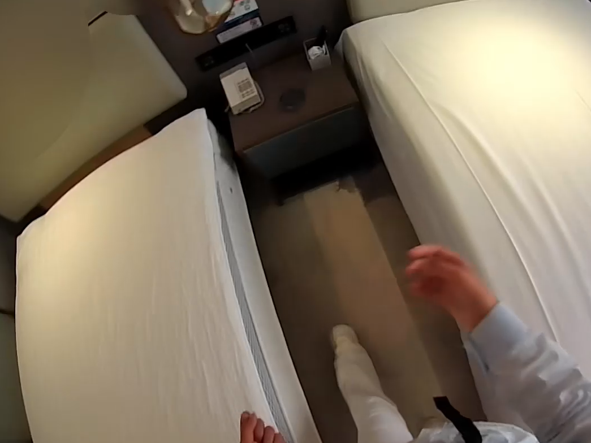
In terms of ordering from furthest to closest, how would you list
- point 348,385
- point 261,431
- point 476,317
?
point 348,385
point 261,431
point 476,317

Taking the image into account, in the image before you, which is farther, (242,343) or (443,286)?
(242,343)

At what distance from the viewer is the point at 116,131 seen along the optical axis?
1.365 metres

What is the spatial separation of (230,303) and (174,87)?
93.7 centimetres

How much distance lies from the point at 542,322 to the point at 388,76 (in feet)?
2.978

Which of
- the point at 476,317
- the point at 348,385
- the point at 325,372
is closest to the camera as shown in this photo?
the point at 476,317

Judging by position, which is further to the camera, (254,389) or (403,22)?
(403,22)

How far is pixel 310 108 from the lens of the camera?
4.119 ft

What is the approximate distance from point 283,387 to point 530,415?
0.791 metres

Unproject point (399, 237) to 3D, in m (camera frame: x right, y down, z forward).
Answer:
(0.478, 0.071, 1.542)

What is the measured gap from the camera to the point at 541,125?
828 millimetres

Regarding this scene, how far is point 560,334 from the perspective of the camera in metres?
0.630

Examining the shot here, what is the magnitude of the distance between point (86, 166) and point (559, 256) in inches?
73.29

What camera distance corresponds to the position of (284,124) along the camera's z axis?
4.158 feet

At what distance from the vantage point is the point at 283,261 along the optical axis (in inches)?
66.71

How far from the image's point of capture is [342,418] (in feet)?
3.629

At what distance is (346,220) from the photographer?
1505 mm

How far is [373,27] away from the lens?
1166 mm

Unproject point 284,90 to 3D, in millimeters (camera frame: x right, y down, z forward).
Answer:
(-58, -502, 1271)

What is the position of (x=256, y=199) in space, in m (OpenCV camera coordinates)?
(-0.202, -0.111, 1.781)

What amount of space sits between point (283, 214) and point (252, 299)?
2.219 ft

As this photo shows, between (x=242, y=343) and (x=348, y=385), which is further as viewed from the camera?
(x=348, y=385)

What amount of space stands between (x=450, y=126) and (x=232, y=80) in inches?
34.11
